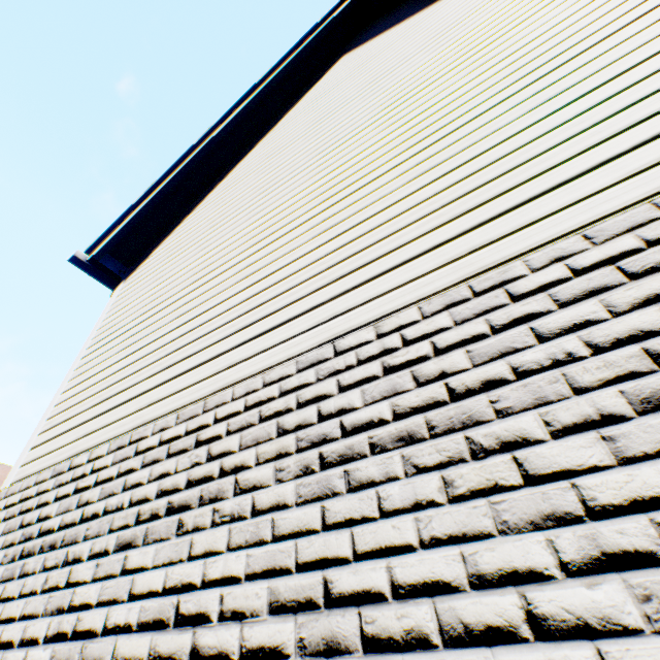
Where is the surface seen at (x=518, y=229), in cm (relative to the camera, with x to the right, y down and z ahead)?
(95, -51, 166)

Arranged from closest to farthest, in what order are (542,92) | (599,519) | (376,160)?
(599,519), (542,92), (376,160)

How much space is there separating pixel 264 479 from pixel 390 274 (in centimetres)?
131

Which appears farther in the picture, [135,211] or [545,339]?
[135,211]

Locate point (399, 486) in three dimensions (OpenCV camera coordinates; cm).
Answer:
(27, 60, 126)

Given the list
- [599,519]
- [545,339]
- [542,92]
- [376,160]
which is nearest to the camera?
[599,519]

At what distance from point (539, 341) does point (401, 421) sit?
628mm

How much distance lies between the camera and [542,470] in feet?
3.45

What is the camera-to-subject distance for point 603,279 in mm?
1292

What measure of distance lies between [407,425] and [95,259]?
5.61 metres

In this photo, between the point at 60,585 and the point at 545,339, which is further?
the point at 60,585

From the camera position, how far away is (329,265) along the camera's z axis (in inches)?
93.8

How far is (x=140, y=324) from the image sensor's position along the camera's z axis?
3.75 meters

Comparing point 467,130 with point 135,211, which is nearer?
point 467,130

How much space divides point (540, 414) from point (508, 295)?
0.56m

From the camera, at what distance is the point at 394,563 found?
112cm

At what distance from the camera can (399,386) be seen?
151cm

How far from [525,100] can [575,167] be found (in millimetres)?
938

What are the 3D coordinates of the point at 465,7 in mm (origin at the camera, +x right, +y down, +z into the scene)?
(1660, -3944, 4039)

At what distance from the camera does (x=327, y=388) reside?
173 cm

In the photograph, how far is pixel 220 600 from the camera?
1.38m

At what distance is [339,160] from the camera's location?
11.1ft

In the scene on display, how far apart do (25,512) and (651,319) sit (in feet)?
13.8
